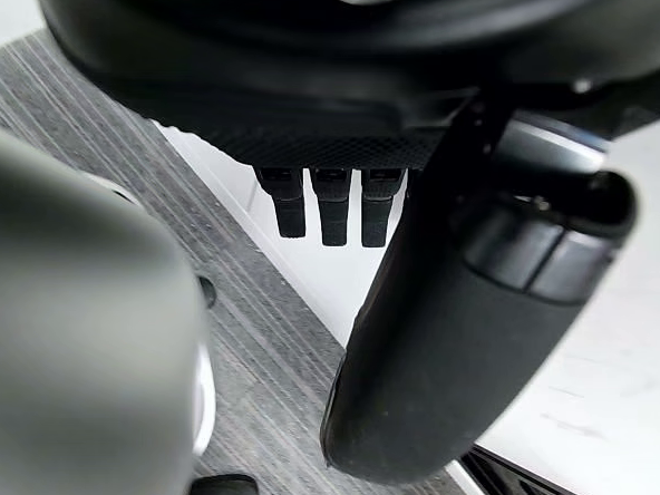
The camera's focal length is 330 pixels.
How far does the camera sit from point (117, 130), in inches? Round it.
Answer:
22
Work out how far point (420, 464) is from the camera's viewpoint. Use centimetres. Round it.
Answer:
6
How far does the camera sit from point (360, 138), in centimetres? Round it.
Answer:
7
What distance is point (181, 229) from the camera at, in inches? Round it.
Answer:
22
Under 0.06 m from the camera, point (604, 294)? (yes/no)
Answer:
no
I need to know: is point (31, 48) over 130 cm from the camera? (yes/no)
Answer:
no
